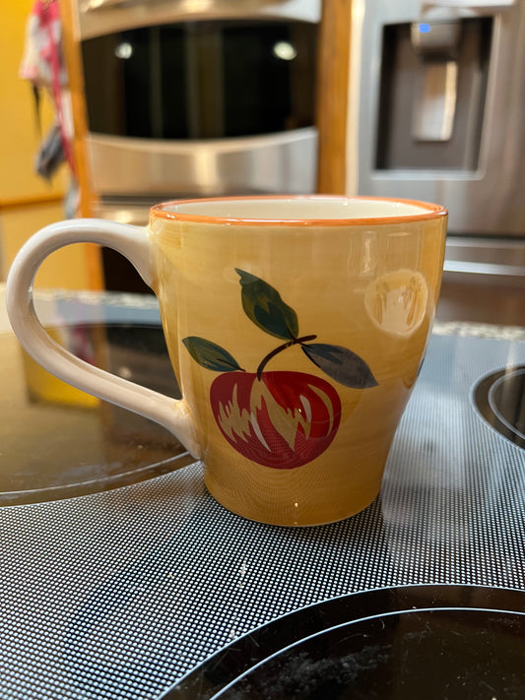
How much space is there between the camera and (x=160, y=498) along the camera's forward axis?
0.30 m

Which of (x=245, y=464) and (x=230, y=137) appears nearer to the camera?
(x=245, y=464)

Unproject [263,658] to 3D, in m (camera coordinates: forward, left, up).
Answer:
(0.20, 0.00, -0.11)

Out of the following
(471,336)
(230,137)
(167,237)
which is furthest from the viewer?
(230,137)

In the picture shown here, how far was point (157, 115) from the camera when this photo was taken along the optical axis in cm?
126

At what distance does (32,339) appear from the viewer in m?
0.29

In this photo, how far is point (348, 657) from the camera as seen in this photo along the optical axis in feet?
0.67

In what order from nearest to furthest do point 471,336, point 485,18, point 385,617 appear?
point 385,617 → point 471,336 → point 485,18

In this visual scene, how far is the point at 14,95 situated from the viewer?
2461mm

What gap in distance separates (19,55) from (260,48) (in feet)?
5.97

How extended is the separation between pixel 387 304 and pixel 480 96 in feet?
3.14

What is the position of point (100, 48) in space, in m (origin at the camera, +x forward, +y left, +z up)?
(1.27, 0.37, 0.68)

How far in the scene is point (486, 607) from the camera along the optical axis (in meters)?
0.23

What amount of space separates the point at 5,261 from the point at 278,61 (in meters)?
1.67

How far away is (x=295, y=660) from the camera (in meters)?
0.20

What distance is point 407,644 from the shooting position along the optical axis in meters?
0.21

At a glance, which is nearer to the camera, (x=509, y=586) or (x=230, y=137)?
(x=509, y=586)

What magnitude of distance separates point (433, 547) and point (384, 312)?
114 millimetres

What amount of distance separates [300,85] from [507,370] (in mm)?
873

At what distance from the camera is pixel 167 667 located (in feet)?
0.66

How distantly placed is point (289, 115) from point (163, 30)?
330 millimetres

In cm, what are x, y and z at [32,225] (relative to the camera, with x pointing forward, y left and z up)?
(258, 106, 57)

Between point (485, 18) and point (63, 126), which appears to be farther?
point (63, 126)
